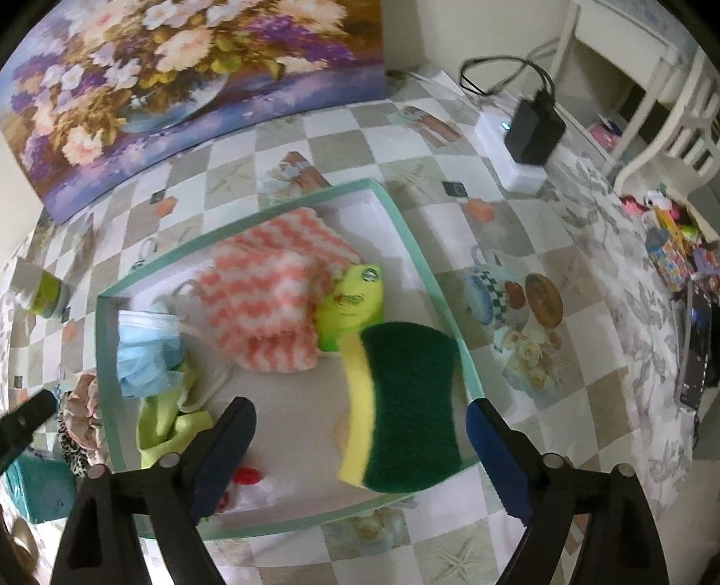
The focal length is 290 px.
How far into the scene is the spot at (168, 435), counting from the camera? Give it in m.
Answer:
0.169
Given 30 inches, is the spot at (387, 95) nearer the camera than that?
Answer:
yes
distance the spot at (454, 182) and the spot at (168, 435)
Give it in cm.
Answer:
34.3
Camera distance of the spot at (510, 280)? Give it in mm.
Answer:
232
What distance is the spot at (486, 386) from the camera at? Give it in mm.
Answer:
196
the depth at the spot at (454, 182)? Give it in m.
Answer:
0.271
